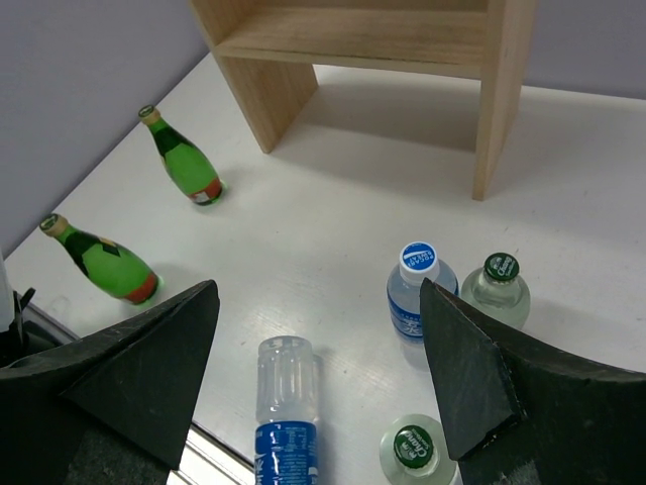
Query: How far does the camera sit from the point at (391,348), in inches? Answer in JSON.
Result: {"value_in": 19.0}
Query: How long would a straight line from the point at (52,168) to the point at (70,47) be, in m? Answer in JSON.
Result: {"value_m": 0.233}
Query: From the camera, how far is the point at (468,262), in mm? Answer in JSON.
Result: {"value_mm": 519}
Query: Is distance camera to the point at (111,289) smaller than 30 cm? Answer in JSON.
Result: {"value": false}
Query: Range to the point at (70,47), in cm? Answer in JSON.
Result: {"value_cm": 75.1}
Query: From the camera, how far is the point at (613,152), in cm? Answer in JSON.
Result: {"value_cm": 55.7}
